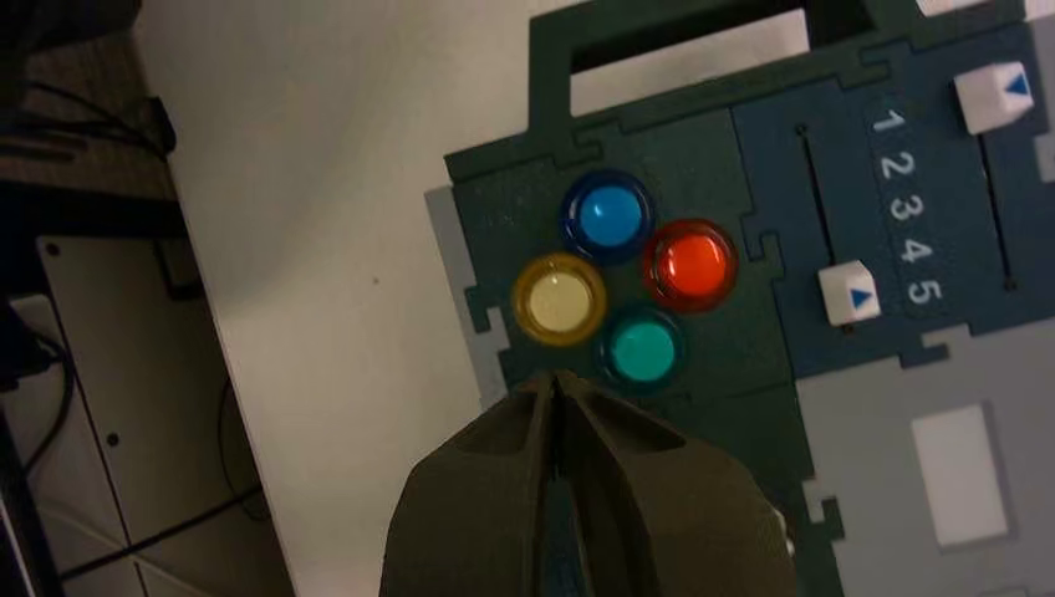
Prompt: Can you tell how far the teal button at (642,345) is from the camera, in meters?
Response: 0.180 m, roughly.

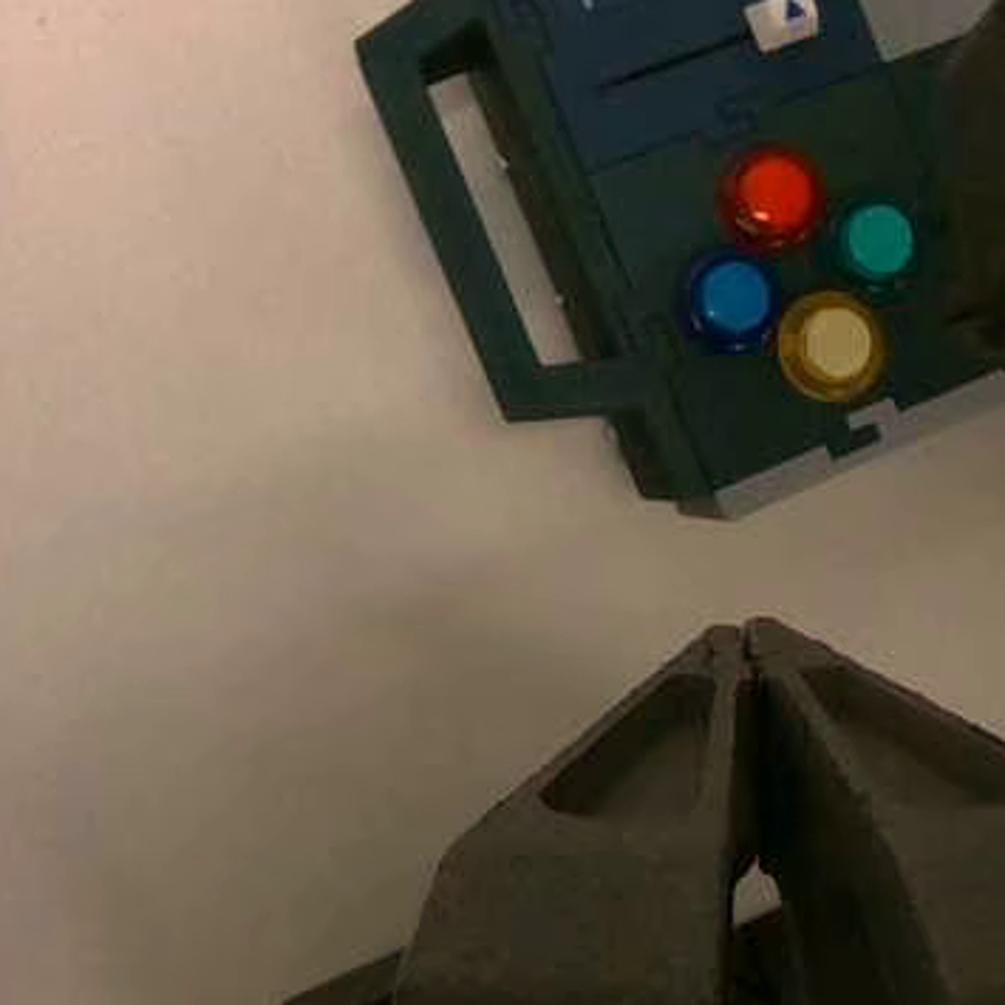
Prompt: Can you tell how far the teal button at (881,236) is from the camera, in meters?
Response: 0.360 m, roughly.

